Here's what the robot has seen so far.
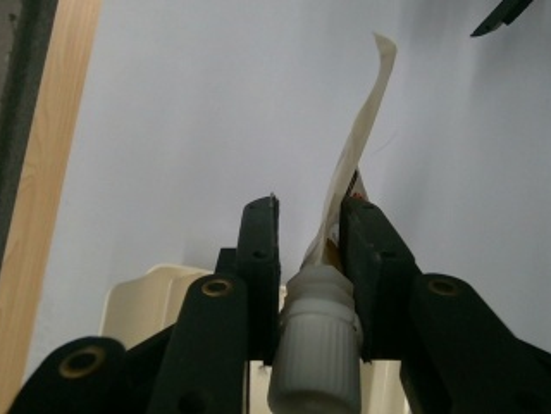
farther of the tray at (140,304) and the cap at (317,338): The tray
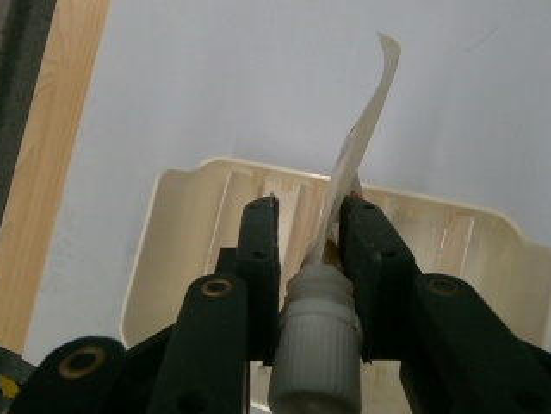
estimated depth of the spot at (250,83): 32.4 centimetres
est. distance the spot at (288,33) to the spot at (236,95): 6.8 centimetres
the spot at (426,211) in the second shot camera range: 27.3 centimetres
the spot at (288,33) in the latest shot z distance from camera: 31.9 centimetres
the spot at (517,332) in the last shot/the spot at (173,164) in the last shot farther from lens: The spot at (173,164) in the last shot
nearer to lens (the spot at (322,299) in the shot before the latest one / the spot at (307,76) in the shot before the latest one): The spot at (322,299) in the shot before the latest one
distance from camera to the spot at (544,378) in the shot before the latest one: 5.3 centimetres
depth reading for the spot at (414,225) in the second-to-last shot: 32.1 centimetres
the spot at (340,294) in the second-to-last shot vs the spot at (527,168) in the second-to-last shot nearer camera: The spot at (340,294) in the second-to-last shot
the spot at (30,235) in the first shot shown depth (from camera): 44.4 centimetres
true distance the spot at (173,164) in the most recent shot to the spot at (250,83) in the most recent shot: 10.0 centimetres
